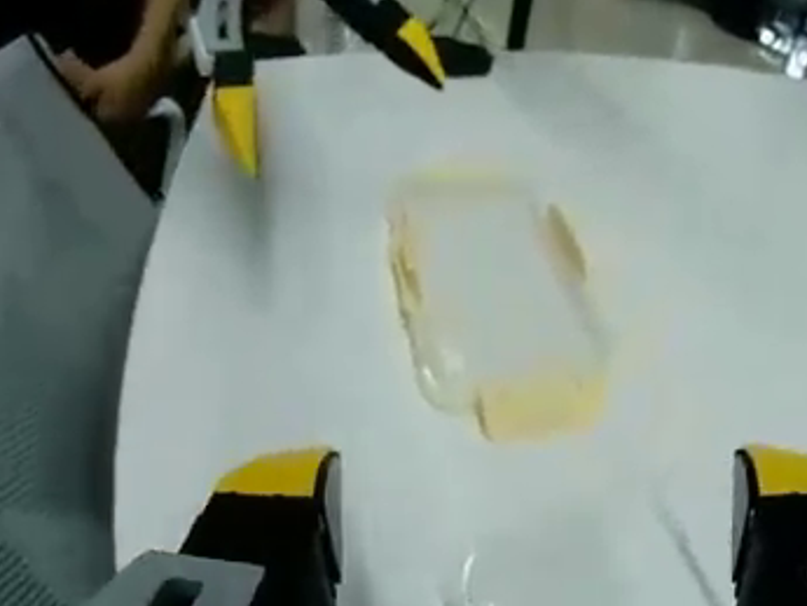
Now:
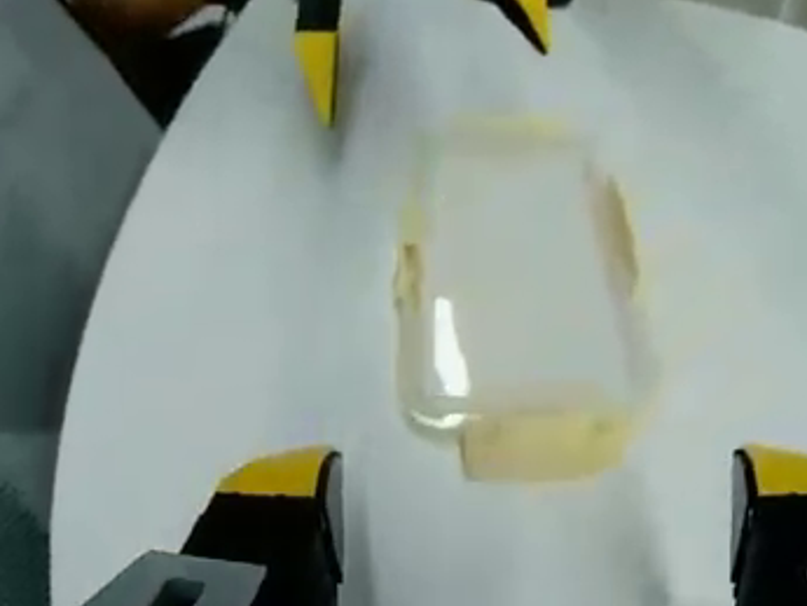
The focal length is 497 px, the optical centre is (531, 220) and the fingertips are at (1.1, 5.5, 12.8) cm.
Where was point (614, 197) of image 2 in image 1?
[559, 223]
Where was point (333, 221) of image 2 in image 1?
[329, 269]
